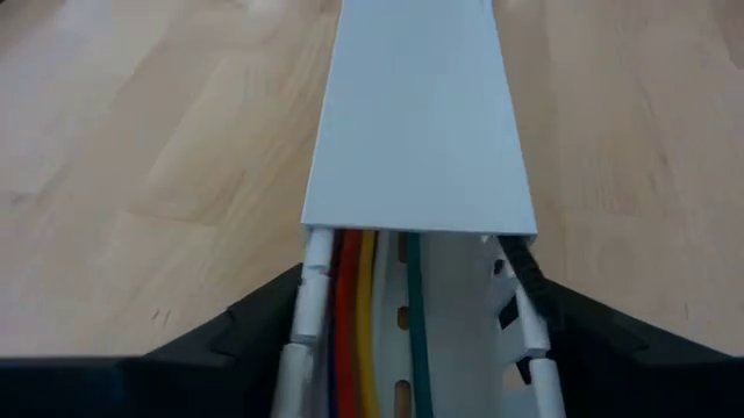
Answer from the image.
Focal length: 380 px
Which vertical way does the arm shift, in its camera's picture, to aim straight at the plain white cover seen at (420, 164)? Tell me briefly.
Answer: In the picture, up.
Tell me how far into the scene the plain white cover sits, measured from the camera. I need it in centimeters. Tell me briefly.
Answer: Estimated at 9.1 centimetres.
